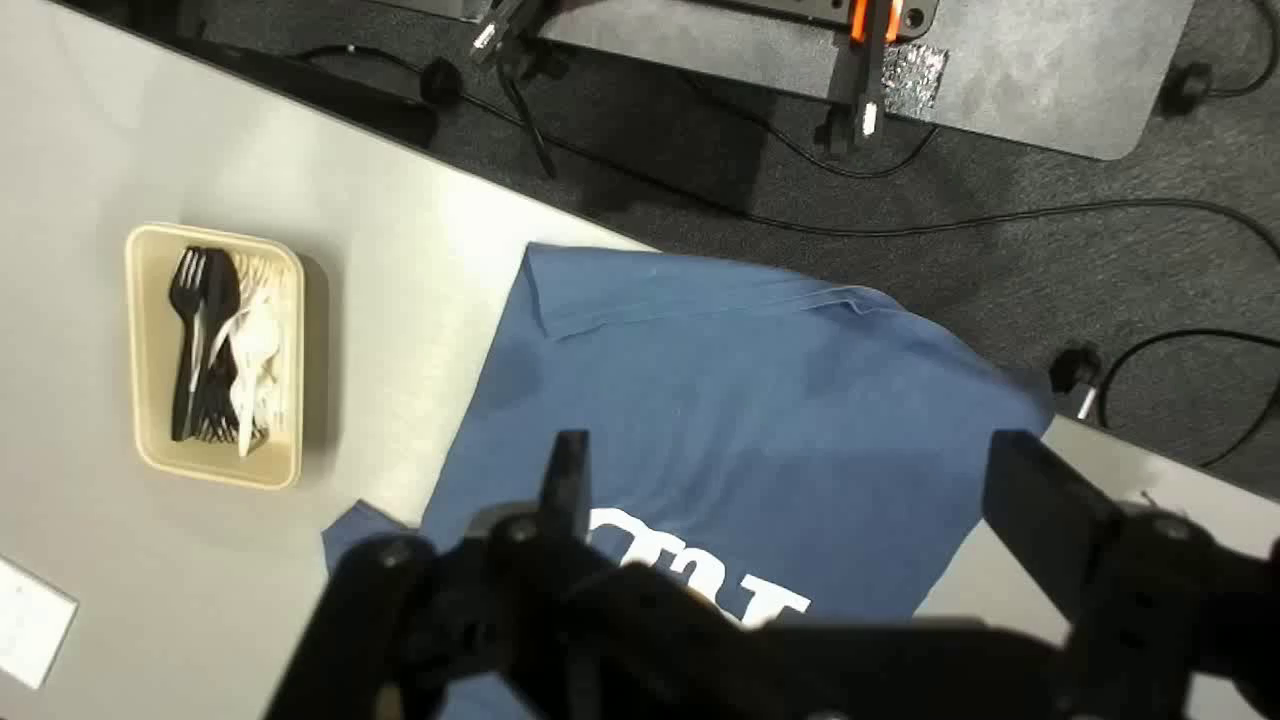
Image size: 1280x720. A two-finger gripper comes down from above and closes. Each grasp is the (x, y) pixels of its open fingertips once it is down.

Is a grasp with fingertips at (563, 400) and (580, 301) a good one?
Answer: No

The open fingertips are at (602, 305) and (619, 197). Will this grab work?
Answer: No

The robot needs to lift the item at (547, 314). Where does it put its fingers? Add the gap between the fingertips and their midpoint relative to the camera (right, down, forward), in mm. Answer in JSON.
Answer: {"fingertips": [[597, 235], [603, 339]], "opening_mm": 88, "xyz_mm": [-35, -61, 610]}

